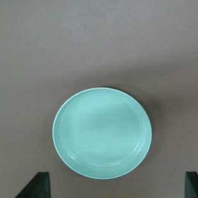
**Question:** How far left or right should I steer the arm to line up with the green plate at pixel [102, 132]? Use cm. Spell it out.
**Answer:** left by five centimetres

**Question:** how far is the green plate at pixel [102, 132] in front of gripper along the direction its pointing
Use cm. Spell it out.
**Answer:** thirty-one centimetres

